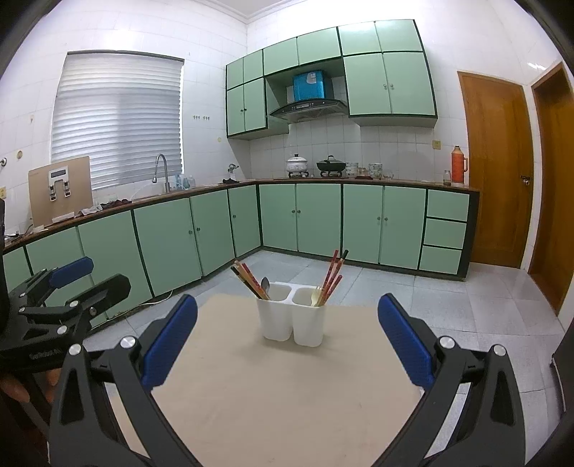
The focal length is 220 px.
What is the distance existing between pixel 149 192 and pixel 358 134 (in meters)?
2.186

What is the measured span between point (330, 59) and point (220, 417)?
7.909 ft

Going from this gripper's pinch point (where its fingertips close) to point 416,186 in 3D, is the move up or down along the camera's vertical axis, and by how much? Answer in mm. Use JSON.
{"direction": "up", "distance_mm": 417}

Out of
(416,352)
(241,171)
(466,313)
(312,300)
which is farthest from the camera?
(241,171)

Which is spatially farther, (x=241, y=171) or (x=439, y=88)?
(x=241, y=171)

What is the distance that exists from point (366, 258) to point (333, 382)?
1647 mm

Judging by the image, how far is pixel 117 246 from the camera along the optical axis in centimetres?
114.5

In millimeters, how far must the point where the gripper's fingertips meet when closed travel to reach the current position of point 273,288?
378

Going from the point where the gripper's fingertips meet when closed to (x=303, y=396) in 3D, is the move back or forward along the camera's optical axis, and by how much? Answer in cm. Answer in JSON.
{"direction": "forward", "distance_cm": 19.2}

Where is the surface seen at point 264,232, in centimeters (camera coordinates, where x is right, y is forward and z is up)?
(-26.5, 242.1, 3.6)

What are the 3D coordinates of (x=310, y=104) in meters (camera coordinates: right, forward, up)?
(0.204, 1.805, 1.226)

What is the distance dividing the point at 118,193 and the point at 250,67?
1.962 meters

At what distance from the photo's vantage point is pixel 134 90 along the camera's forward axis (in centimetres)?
135.5

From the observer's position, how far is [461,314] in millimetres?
1065

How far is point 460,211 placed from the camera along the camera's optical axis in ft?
4.304

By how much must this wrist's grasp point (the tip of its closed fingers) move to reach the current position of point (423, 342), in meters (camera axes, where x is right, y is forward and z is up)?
(0.058, -0.055, -0.010)

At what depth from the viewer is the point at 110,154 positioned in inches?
53.13

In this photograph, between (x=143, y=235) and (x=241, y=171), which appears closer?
(x=143, y=235)

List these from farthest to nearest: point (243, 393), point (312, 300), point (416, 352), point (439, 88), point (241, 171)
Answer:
point (241, 171) > point (439, 88) > point (312, 300) > point (243, 393) > point (416, 352)

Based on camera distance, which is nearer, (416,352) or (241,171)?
(416,352)

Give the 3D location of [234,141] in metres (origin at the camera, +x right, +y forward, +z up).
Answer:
(-0.684, 2.582, 1.196)

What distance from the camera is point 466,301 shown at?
46.15 inches

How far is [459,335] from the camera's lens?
0.904 metres

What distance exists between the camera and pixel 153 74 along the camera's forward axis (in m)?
1.449

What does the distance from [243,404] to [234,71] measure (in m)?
3.012

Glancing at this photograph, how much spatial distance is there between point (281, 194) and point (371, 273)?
1143 mm

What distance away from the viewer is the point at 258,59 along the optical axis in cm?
189.9
